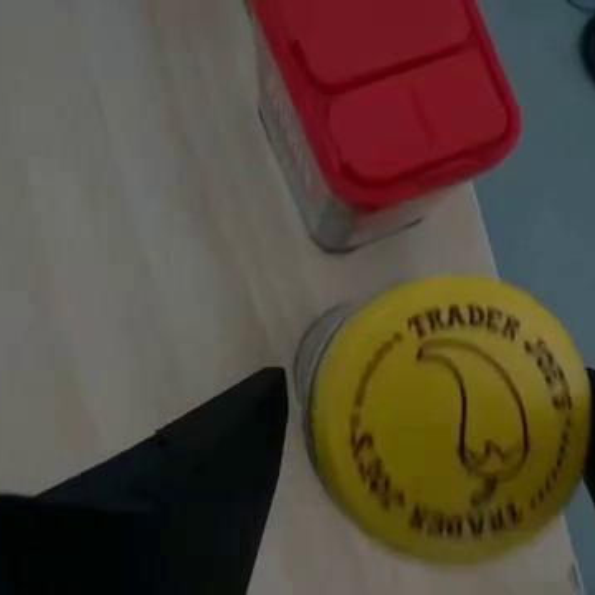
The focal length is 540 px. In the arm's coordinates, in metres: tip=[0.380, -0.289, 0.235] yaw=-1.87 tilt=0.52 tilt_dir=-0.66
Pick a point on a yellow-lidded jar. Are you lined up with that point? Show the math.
Yellow-lidded jar: at (447, 410)
Spot straight below the gripper: (428, 390)
Error right in the picture: about -0.004 m
Error up in the picture: about -0.002 m
Picture right, in the arm's axes = (cos(yaw), sin(yaw)) = (cos(-1.87), sin(-1.87)) = (-0.295, -0.956)
Picture up, in the arm's axes = (-sin(yaw), cos(yaw)) = (0.956, -0.295)
Move = error right * picture right + error up * picture up = -0.004 * (-0.295, -0.956) + (-0.002) * (0.956, -0.295) = (-0.001, 0.004) m
New position = tip + move = (0.380, -0.289) + (-0.001, 0.004) = (0.379, -0.285) m
Distance to move = sqrt((-0.001)^2 + 0.004^2) = 0.004 m
Lined up (within 0.02 m)? 0.004 < 0.02, so yes
